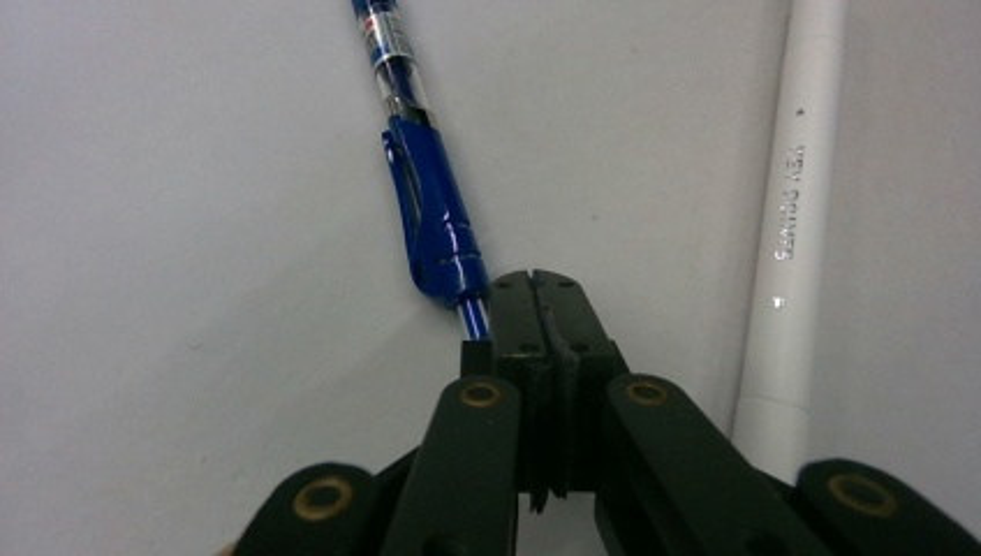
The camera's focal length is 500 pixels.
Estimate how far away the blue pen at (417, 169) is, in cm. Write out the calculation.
True span: about 1.5 cm
Opposite edges: (391, 178), (448, 159)
Span in the image = sqrt((448 - 391)^2 + (178 - 159)^2) = 60 px
Depth = focal length * true span / span in the image = 500 * 1.5 / 60 = 12.5 cm
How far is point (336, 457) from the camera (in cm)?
10.8
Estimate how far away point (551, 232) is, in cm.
12.4
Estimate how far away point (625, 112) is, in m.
0.134
